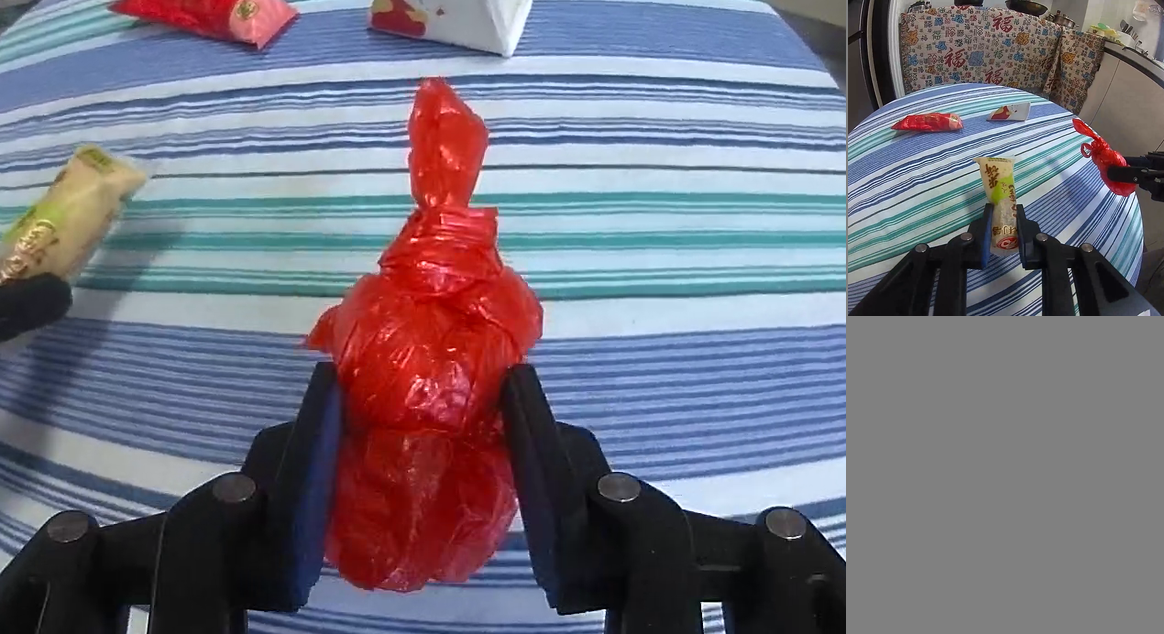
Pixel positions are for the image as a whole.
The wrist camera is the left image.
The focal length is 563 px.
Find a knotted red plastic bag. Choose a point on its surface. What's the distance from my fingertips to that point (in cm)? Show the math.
Where the fingertips would meet: at (423, 391), depth: about 12.9 cm
Knotted red plastic bag: at (435, 354), depth: about 10.9 cm
Forward = object depth - fingertip depth = 10.9 - 12.9 = -2.0 cm
Right of the fingertips: about 0.2 cm
Down from the fingertips: about -1.3 cm
Straight-line distance = sqrt(forward^2 + right^2 + down^2) = sqrt((-2.0)^2 + 0.2^2 + (-1.3)^2) = 2.4 cm
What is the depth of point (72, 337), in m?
0.21
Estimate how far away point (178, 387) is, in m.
0.19
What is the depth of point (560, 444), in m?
0.09
